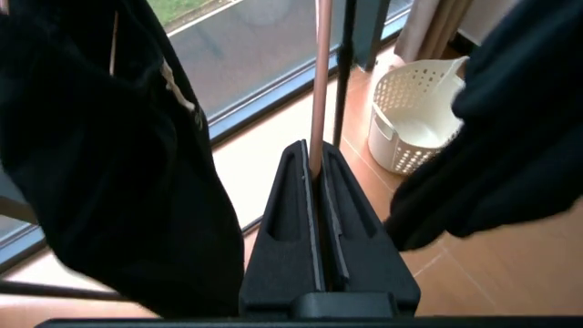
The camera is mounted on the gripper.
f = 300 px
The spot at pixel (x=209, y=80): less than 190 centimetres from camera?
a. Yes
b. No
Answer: a
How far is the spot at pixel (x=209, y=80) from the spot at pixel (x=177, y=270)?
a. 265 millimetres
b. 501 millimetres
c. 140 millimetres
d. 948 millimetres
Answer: d
